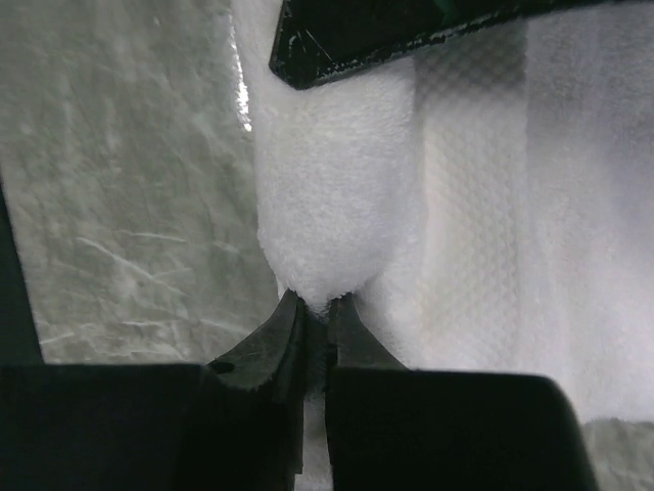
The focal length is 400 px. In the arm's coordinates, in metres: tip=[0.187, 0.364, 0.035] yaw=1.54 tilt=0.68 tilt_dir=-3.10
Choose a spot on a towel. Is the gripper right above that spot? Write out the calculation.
Towel: pixel (464, 184)
Where the gripper would land: (325, 280)
Error right in the image ≈ 0.053 m
Error up in the image ≈ 0.039 m
Image right, in the arm's axes = (cos(yaw), sin(yaw)) = (cos(1.54), sin(1.54)) = (0.031, 1.000)
Image up, in the arm's axes = (-sin(yaw), cos(yaw)) = (-1.000, 0.031)
Move = error right · image right + error up · image up = 0.053 · (0.031, 1.000) + 0.039 · (-1.000, 0.031) = (-0.037, 0.054) m
Goal = tip + move = (0.187, 0.364) + (-0.037, 0.054) = (0.150, 0.418) m
Length of the move = √((-0.037)² + 0.054²) = 0.065 m
Lined up (within 0.02 m)? 0.065 ≥ 0.02, so no
